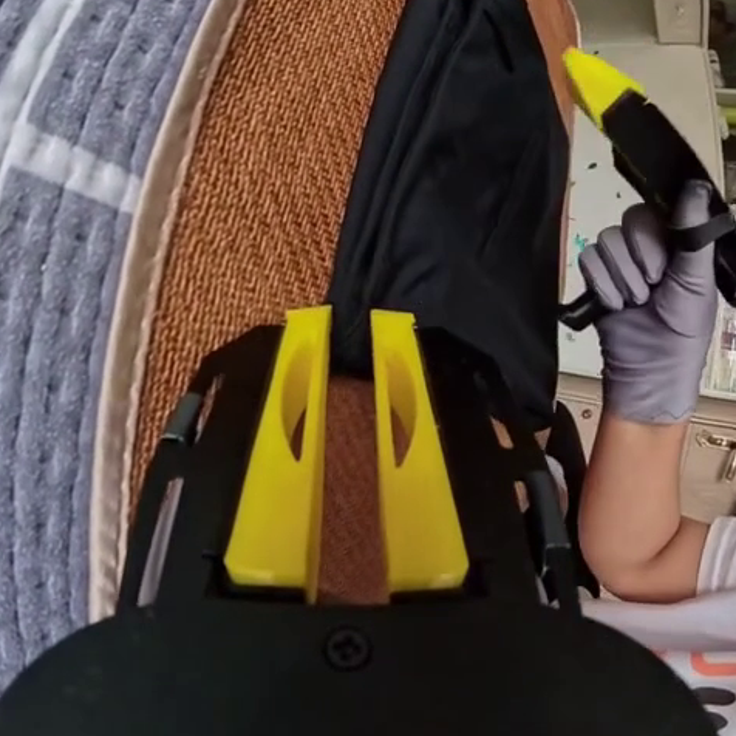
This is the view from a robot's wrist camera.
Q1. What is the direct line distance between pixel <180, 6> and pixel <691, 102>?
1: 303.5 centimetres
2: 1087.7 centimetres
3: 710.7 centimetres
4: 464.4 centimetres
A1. 1

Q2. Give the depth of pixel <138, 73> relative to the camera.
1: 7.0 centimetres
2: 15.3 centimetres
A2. 2

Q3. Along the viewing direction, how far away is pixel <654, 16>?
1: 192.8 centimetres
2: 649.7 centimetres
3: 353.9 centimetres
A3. 1

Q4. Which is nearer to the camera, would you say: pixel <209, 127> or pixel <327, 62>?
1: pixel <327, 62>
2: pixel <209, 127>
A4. 2

